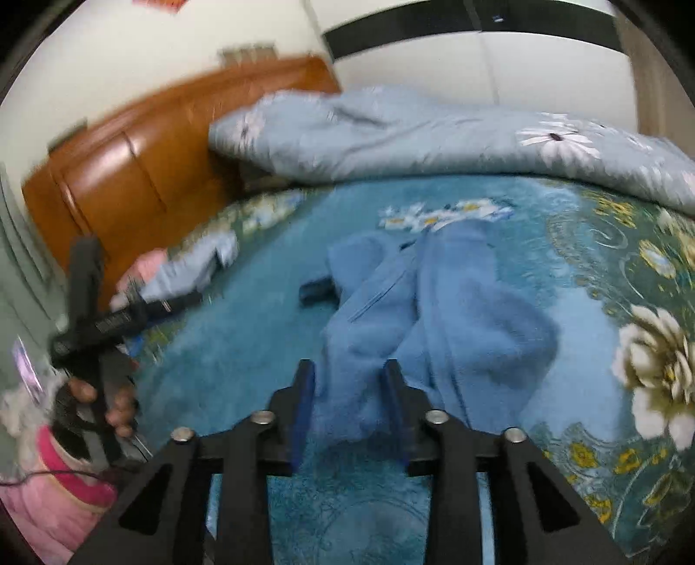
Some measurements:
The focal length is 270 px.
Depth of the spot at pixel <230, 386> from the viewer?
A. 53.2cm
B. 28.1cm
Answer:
B
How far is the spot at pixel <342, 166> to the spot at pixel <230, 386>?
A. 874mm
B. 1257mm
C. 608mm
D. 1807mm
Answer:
C
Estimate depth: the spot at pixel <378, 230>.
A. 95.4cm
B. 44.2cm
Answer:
B
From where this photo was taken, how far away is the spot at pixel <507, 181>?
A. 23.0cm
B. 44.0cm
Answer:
B
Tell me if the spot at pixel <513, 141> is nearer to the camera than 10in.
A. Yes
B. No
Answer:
B
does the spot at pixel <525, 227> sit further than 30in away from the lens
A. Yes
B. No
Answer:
B
